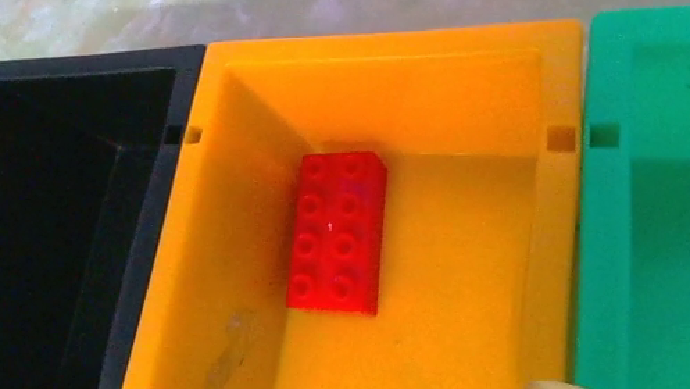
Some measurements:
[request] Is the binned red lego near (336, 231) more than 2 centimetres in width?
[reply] yes
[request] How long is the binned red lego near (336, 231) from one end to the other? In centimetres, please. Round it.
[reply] I'd guess 6 centimetres.
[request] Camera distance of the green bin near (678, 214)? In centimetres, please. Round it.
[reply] It's roughly 19 centimetres from the lens.
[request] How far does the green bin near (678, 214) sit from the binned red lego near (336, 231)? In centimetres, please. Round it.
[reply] Somewhere around 12 centimetres.
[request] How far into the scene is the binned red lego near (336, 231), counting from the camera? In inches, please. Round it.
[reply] Estimated at 8 inches.
